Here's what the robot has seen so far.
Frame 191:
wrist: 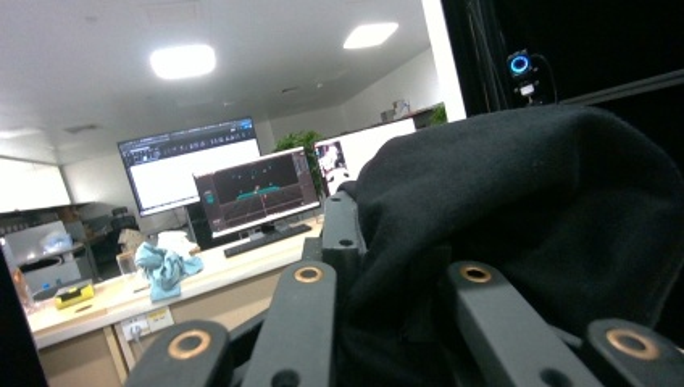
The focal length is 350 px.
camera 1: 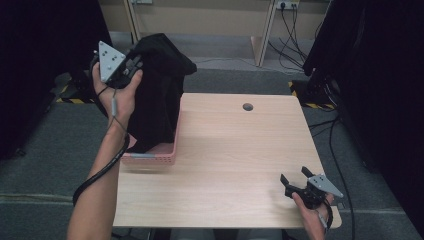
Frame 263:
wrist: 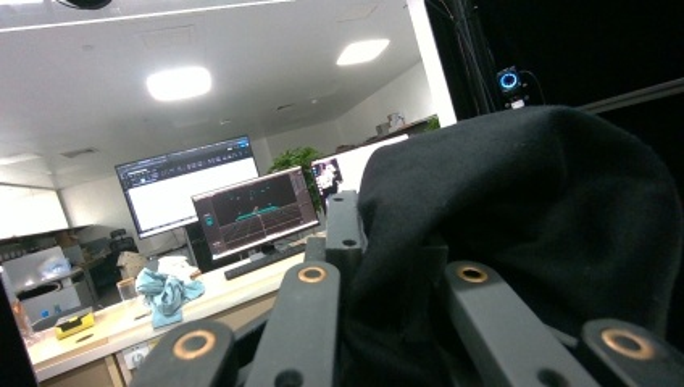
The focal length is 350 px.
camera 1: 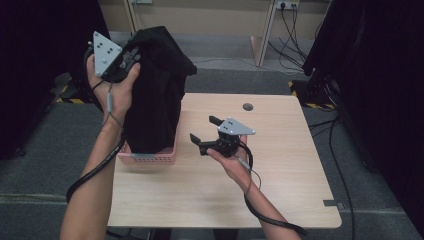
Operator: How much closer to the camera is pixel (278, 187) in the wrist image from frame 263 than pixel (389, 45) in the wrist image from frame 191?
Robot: 11.3 ft
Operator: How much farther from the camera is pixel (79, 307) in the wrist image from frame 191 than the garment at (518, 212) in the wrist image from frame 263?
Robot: 4.3 ft
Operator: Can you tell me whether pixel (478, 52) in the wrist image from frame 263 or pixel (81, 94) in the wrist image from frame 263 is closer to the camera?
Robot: Pixel (478, 52) in the wrist image from frame 263
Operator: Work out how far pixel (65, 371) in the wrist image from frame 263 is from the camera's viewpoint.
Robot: 4.1 ft
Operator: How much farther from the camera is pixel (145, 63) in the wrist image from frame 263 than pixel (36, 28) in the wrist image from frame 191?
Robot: 2.1 ft
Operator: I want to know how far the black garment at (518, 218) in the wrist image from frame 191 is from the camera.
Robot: 0.3 ft
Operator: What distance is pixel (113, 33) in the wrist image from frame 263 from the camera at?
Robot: 9.5 ft
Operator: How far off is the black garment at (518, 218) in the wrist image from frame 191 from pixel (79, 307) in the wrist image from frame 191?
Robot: 5.8 ft
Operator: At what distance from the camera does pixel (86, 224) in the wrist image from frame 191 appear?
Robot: 18.9 ft
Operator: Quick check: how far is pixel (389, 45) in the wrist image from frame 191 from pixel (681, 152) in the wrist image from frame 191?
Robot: 16.1 ft
